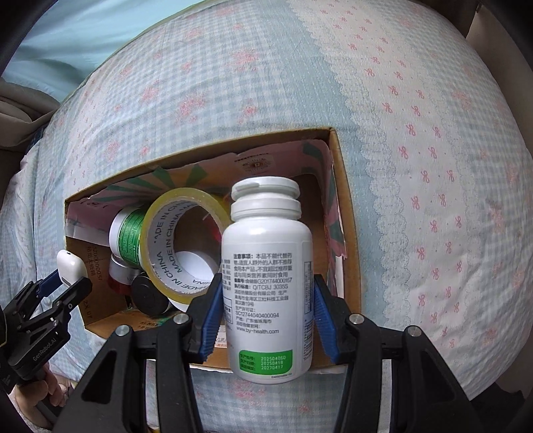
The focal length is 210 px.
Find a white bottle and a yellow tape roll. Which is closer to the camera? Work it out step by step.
White bottle: pixel (267, 248), depth ≈ 8.4 cm
Yellow tape roll: pixel (160, 262), depth ≈ 17.0 cm
Depths: 8.4 < 17.0
Closer: white bottle
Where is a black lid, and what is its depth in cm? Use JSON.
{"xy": [147, 298], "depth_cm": 19.8}
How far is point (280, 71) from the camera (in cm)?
21.3
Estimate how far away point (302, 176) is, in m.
0.207
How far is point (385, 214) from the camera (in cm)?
20.1
